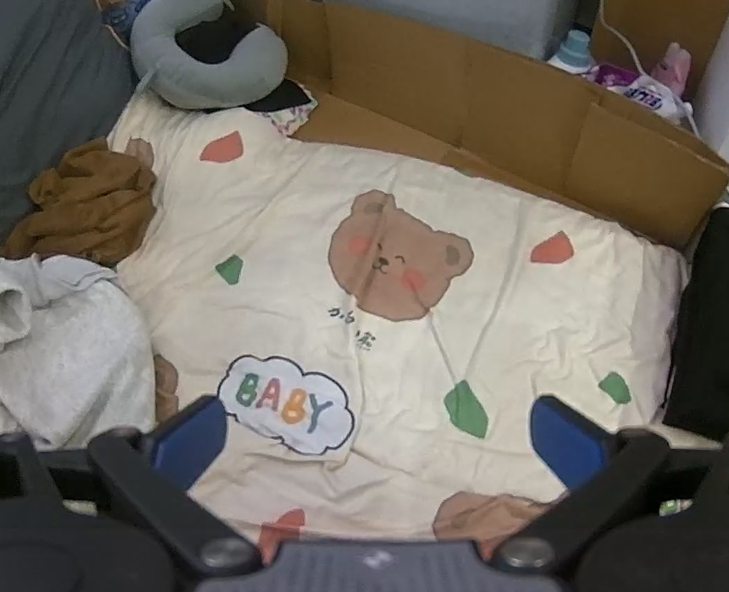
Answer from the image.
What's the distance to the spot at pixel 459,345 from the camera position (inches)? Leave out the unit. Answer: 25.9
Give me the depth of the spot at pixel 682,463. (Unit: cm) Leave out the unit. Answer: 8.1
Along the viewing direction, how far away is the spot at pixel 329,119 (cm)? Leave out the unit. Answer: 93.6
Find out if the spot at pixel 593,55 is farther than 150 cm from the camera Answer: no
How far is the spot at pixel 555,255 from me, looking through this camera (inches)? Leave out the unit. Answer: 28.9
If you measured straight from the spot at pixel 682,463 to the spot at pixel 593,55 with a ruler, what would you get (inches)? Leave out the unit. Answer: 39.3
